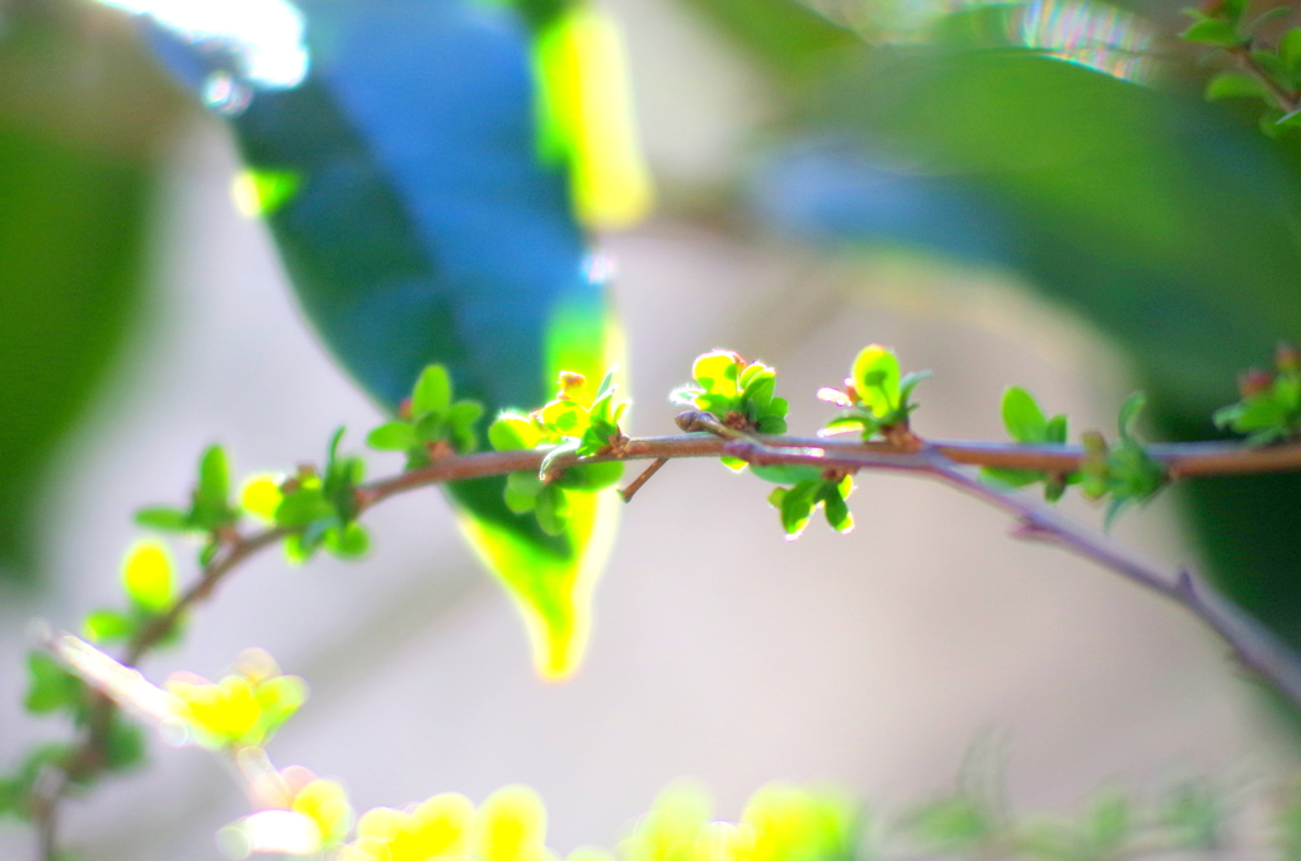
Query: what depth is the sprig of leaves at (562, 438) at
Measure in inches. Roughly is fine. Leave out the unit.
Result: 6
